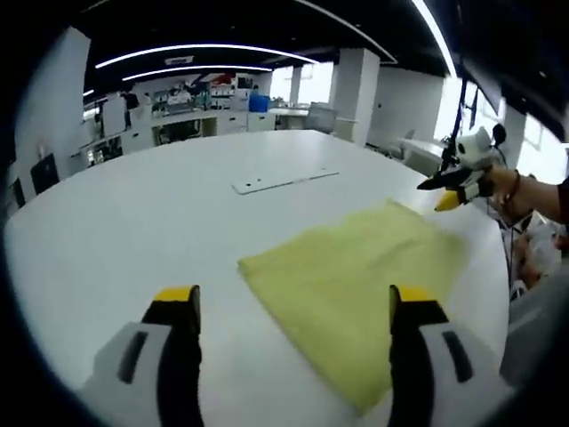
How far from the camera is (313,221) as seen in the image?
0.314 metres

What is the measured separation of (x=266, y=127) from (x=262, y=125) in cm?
6.1

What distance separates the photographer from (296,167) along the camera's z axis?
0.522 meters

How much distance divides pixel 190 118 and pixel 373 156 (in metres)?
2.029

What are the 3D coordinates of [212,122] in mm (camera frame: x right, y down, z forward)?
(-1026, -1104, 2055)

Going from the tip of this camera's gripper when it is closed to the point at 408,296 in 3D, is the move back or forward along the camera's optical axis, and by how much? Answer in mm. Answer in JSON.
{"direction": "back", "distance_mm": 42}

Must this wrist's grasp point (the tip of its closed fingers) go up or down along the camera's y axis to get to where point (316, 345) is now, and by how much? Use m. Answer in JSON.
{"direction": "down", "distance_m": 0.076}

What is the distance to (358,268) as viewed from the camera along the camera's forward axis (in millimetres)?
227

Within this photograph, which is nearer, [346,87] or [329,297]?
[329,297]

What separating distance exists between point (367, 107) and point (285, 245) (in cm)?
480.2

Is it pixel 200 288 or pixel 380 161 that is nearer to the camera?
pixel 200 288

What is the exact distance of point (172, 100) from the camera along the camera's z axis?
4056mm

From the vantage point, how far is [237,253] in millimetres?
238

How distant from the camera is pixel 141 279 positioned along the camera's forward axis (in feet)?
0.550

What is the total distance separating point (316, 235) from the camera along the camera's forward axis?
0.911ft

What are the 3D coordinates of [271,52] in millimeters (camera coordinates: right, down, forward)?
(-618, -4610, 4069)

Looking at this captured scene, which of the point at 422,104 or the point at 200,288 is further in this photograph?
the point at 422,104

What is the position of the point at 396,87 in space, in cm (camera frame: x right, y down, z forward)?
(278.8, -327.1, 371.1)

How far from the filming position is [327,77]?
15.706 feet

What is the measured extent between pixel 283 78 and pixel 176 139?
5.179m

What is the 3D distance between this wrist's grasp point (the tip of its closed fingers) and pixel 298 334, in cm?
7.5

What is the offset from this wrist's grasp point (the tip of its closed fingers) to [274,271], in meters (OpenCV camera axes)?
(-0.019, 0.024, 0.090)

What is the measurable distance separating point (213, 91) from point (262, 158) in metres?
5.935

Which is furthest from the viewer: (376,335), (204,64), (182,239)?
(204,64)

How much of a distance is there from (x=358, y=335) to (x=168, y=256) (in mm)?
251

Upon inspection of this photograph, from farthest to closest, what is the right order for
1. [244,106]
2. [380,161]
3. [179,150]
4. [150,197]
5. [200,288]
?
[244,106]
[380,161]
[179,150]
[150,197]
[200,288]

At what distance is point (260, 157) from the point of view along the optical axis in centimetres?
57.7
